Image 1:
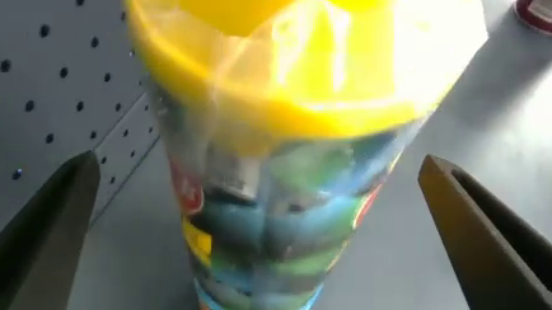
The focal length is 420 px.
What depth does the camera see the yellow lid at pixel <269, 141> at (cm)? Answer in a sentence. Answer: The yellow lid at pixel <269, 141> appears at a camera distance of 8.1 cm.
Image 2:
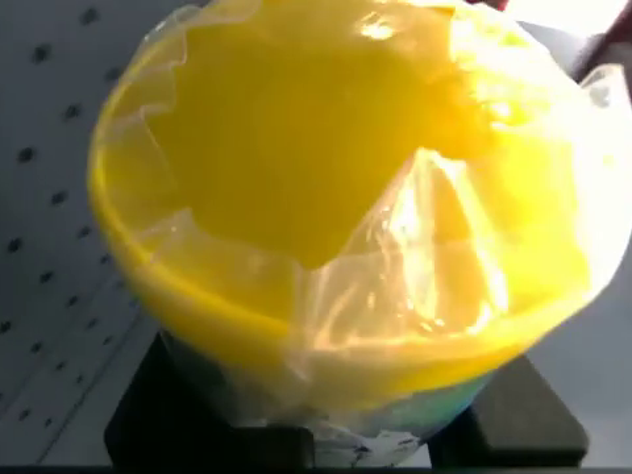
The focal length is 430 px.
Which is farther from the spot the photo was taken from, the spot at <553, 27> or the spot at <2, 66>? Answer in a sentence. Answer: Given the spot at <553, 27> and the spot at <2, 66>, the farther one from the lens is the spot at <553, 27>.
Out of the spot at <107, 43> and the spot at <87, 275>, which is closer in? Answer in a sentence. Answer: In the depth comparison of the spot at <107, 43> and the spot at <87, 275>, the closer one is the spot at <107, 43>.
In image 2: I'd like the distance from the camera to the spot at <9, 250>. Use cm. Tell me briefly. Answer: The spot at <9, 250> is at a depth of 15.9 cm.
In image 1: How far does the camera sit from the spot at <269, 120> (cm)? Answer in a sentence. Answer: The distance between the lens and the spot at <269, 120> is 7.7 cm.
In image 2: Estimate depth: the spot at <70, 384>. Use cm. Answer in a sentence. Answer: The photo places the spot at <70, 384> at a depth of 21.4 cm.
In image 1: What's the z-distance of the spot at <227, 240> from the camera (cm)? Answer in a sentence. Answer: The spot at <227, 240> lies at roughly 12.1 cm from the camera.
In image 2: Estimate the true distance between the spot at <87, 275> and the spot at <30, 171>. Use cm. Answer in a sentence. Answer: In the real scene, the spot at <87, 275> and the spot at <30, 171> are separated by 6.4 cm, point to point.
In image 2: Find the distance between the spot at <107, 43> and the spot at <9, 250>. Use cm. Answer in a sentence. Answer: The spot at <9, 250> lies at a distance from the spot at <107, 43> of about 9.1 cm.
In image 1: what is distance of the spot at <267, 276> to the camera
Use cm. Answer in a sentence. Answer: Along the camera's viewing axis, the spot at <267, 276> is 13.5 cm out.
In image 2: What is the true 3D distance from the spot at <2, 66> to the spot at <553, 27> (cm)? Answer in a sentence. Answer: The spot at <2, 66> and the spot at <553, 27> are 47.1 cm apart.
